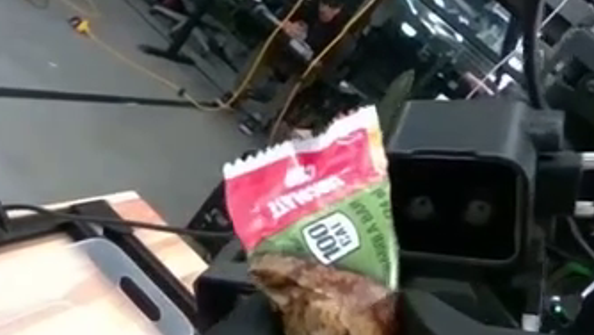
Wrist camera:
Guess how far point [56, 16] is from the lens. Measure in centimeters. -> Around 382.4 centimeters
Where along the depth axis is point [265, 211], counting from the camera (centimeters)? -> Around 10.0 centimeters
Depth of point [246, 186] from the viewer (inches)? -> Around 4.0 inches
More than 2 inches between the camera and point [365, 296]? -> Yes
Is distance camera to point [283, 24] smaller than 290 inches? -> Yes
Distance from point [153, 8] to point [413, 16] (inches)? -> Around 81.9 inches
